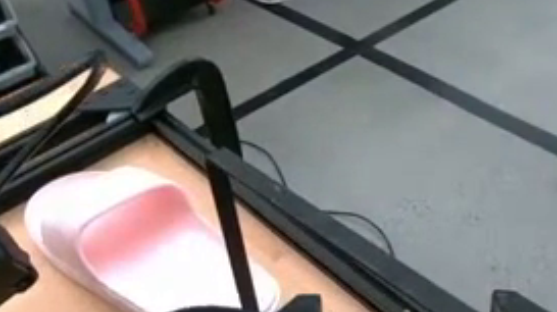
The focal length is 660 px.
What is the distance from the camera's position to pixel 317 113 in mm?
2096

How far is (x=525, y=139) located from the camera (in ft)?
6.062

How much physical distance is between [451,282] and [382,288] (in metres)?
1.120

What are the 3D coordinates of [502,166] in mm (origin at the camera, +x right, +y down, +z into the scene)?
(618, 28, 1769)

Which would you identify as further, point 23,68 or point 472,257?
point 23,68

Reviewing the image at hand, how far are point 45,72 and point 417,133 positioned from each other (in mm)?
1326

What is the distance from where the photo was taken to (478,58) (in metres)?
2.205

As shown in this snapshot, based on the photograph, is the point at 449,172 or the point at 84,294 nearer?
the point at 84,294

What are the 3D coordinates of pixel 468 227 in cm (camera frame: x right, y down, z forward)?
(47.7, 17.9, 161.4)

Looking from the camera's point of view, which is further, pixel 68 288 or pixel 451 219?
pixel 451 219

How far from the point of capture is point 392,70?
2.226 m

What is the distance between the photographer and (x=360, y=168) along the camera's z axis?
1859 mm

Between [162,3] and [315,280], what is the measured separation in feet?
7.910

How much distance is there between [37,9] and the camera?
2.953 metres

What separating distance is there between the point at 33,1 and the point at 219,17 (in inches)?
34.75

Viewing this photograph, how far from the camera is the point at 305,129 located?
2.037m

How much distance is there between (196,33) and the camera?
2.632 meters

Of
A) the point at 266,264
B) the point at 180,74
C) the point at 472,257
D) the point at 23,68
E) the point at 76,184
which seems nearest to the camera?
the point at 266,264

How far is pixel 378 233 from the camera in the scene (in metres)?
1.648

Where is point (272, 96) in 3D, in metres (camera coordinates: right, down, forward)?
(-0.014, -0.190, 2.206)

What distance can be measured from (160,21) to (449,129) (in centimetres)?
132.3

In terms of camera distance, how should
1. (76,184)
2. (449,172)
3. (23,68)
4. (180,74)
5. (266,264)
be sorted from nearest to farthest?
(266,264) < (76,184) < (180,74) < (449,172) < (23,68)

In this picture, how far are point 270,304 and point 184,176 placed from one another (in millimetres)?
198
